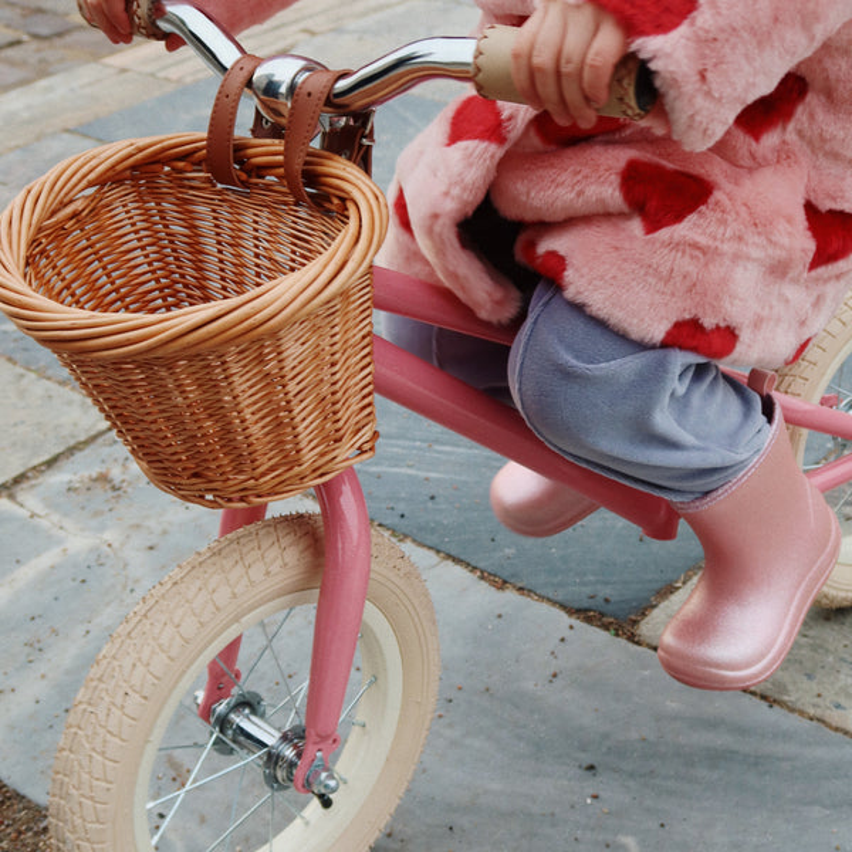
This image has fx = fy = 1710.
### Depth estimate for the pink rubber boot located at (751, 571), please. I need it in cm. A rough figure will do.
122

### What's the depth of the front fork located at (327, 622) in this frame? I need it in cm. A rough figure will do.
113

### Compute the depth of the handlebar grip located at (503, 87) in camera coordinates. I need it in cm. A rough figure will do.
93

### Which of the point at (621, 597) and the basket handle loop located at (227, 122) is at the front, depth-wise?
basket handle loop located at (227, 122)

